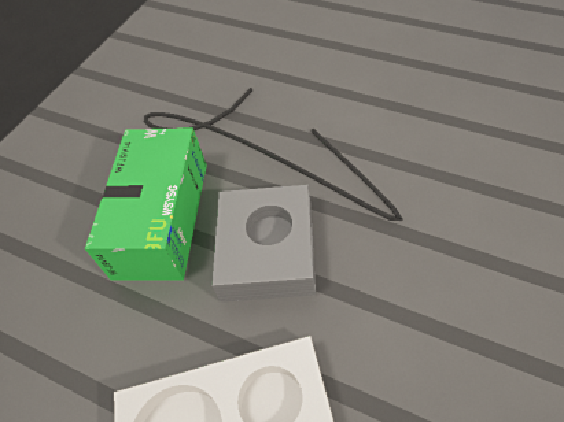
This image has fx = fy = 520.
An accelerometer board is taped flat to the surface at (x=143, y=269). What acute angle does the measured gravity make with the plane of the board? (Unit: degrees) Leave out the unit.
0
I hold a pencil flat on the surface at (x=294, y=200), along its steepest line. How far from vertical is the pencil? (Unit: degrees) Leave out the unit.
90
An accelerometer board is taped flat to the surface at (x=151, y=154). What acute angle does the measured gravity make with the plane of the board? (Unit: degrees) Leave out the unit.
90
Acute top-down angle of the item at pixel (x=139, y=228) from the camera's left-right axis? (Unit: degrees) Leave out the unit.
86
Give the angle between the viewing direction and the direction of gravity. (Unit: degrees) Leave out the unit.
35
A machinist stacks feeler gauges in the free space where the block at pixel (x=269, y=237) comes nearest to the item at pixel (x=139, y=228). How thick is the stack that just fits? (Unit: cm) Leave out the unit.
2
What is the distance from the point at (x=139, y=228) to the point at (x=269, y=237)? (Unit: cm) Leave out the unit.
7
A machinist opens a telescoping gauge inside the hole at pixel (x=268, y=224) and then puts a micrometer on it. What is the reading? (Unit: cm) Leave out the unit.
3
